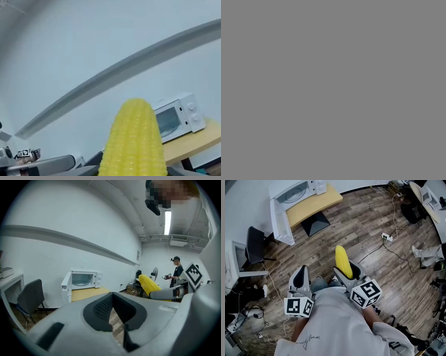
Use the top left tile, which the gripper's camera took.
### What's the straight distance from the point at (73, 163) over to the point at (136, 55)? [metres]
1.114 m

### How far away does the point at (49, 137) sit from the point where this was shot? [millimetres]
1634 mm

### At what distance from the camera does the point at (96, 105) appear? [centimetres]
135.3 cm

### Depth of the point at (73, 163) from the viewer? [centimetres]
16.6 cm

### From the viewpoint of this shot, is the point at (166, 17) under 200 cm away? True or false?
true

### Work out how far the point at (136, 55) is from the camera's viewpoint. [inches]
44.9 in

